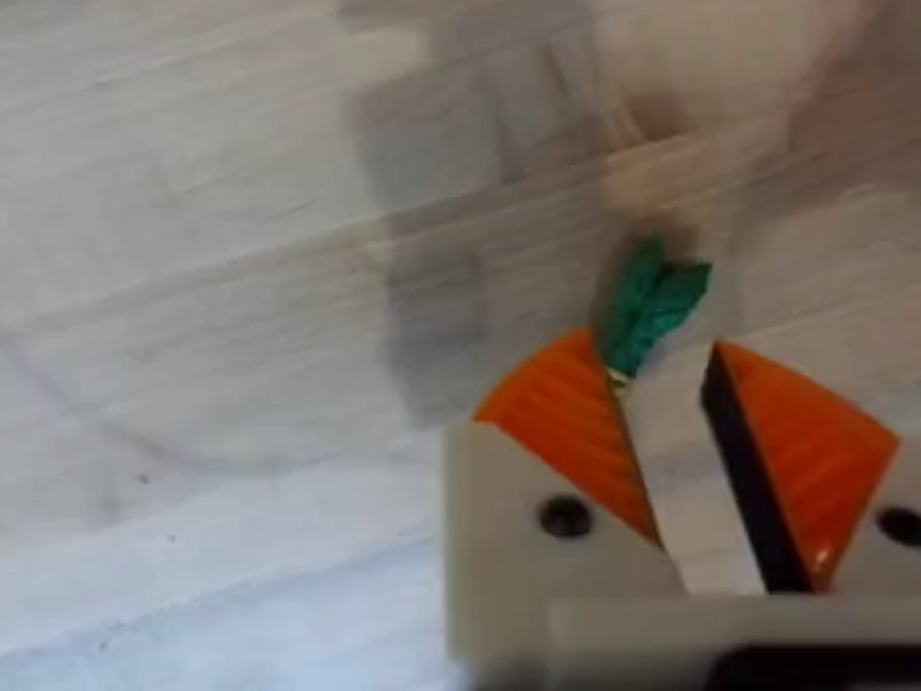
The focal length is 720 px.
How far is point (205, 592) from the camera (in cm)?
32.9
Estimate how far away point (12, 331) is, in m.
0.274
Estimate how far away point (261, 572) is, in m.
0.329
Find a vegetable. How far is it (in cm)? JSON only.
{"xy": [653, 307], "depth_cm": 28.0}
